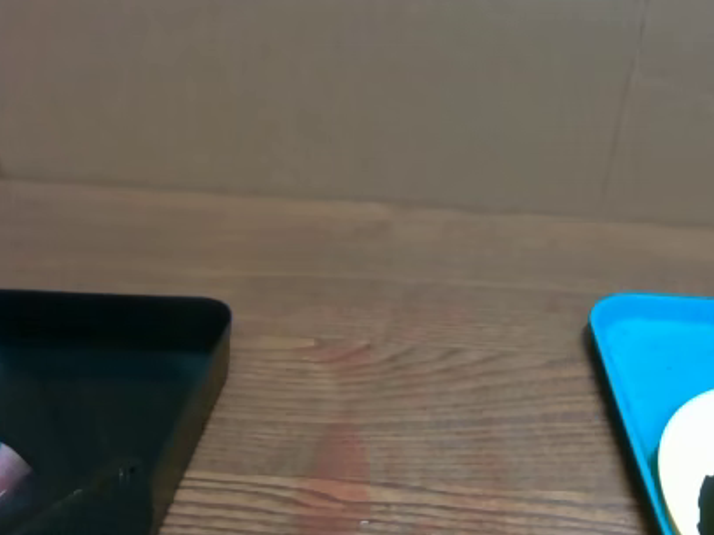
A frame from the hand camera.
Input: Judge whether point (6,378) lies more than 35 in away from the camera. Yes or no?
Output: No
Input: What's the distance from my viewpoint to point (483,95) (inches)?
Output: 22.2
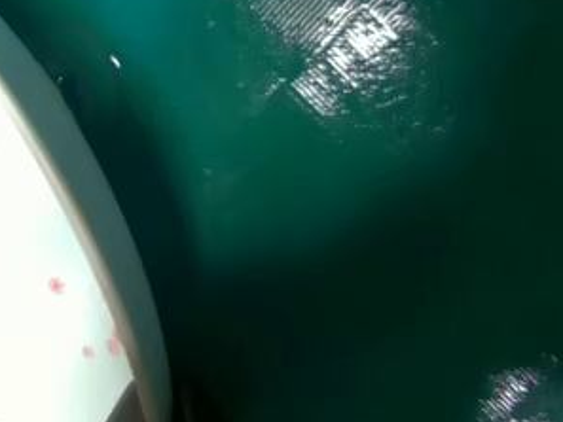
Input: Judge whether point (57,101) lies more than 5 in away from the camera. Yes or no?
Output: No
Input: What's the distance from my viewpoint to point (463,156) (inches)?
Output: 3.0
